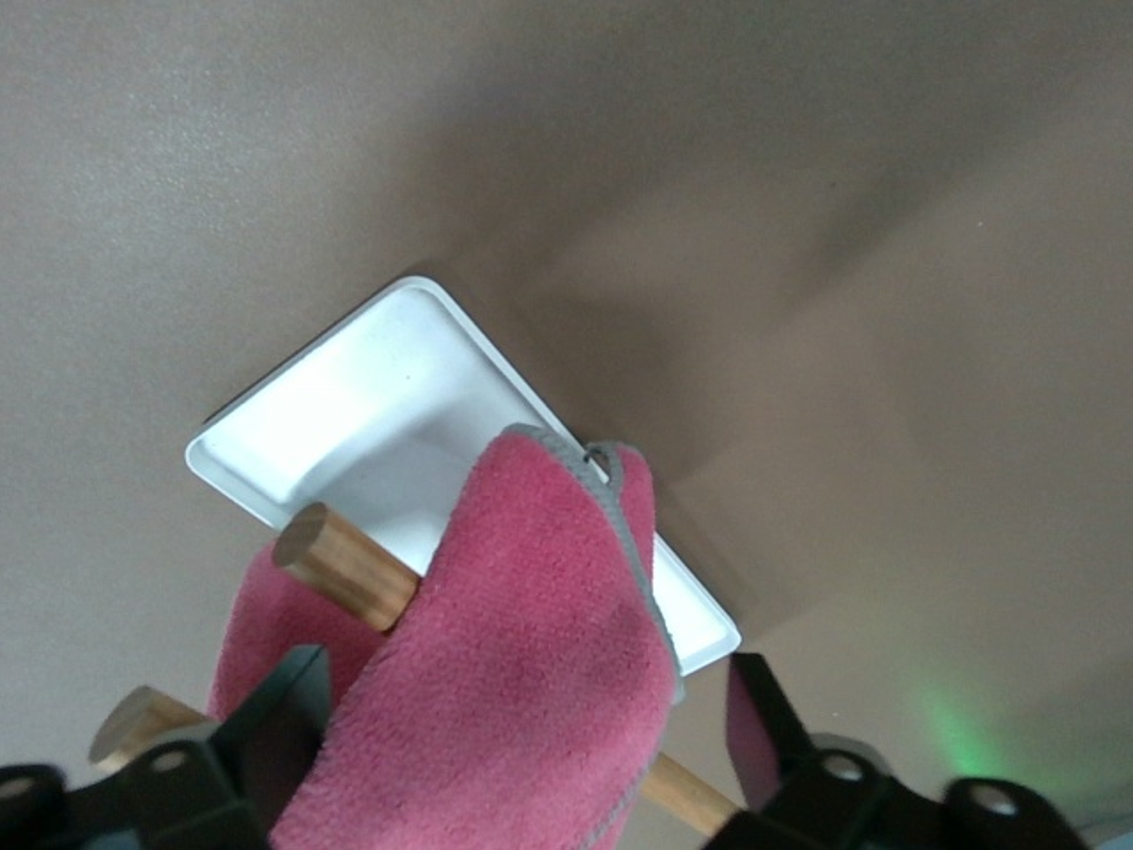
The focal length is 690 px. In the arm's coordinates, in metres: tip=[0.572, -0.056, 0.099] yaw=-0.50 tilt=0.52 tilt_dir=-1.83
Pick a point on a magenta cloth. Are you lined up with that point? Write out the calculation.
Magenta cloth: pixel (498, 725)
Spot straight below the gripper: (529, 692)
Offset right in the picture ≈ -0.007 m
Offset up in the picture ≈ 0.005 m, after correcting for the viewing angle (in raw pixels, the point is below the landing spot)
Picture right, in the arm's axes = (cos(yaw), sin(yaw)) = (cos(-0.50), sin(-0.50)) = (0.878, -0.479)
Picture up, in the arm's axes = (-sin(yaw), cos(yaw)) = (0.479, 0.878)
Move = offset right × picture right + offset up × picture up = -0.007 × (0.878, -0.479) + 0.005 × (0.479, 0.878) = (-0.004, 0.008) m
Target = tip + move = (0.572, -0.056) + (-0.004, 0.008) = (0.568, -0.048) m
Distance to move = √((-0.004)² + 0.008²) = 0.009 m
Lined up (within 0.02 m)? 0.009 < 0.02, so yes
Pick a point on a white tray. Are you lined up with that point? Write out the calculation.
White tray: pixel (372, 425)
Spot straight below the gripper: (529, 692)
Offset right in the picture ≈ -0.044 m
Offset up in the picture ≈ 0.015 m
Picture right, in the arm's axes = (cos(yaw), sin(yaw)) = (cos(-0.50), sin(-0.50)) = (0.878, -0.479)
Picture up, in the arm's axes = (-sin(yaw), cos(yaw)) = (0.479, 0.878)
Move = offset right × picture right + offset up × picture up = -0.044 × (0.878, -0.479) + 0.015 × (0.479, 0.878) = (-0.031, 0.034) m
Target = tip + move = (0.572, -0.056) + (-0.031, 0.034) = (0.541, -0.022) m
Distance to move = √((-0.031)² + 0.034²) = 0.046 m
Lined up (within 0.02 m)? 0.046 ≥ 0.02, so no
